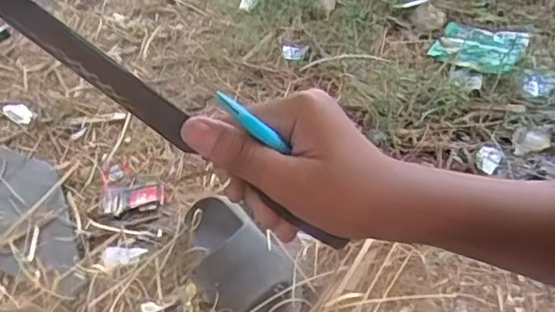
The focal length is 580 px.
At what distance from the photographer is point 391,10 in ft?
3.914

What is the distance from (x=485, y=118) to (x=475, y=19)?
0.238 meters

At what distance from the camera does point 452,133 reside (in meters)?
0.963

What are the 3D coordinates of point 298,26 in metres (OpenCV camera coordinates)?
(0.043, -0.262, 1.193)

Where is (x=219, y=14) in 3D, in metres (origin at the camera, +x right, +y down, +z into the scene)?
(-0.124, -0.304, 1.279)

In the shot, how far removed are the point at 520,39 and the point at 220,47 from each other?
583 mm

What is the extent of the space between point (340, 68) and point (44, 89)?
0.582m

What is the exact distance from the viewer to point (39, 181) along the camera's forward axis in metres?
1.020

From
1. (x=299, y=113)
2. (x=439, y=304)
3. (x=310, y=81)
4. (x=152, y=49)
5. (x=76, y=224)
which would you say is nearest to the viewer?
(x=299, y=113)

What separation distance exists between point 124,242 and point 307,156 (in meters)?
0.675

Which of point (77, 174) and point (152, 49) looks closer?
point (77, 174)

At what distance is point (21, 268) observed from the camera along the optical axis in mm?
904

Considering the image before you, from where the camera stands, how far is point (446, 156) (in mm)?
937

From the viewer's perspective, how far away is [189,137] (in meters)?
0.314

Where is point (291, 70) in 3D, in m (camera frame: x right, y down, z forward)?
(0.028, -0.162, 1.116)

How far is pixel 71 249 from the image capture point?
90.5 cm

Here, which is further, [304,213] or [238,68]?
[238,68]

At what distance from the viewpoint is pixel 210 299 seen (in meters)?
0.825

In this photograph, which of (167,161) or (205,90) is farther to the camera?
(205,90)

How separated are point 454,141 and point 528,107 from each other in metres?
0.161

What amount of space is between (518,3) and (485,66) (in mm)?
206

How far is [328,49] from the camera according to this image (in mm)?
1128

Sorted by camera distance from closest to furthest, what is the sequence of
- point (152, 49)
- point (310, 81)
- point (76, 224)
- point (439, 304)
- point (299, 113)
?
1. point (299, 113)
2. point (439, 304)
3. point (76, 224)
4. point (310, 81)
5. point (152, 49)
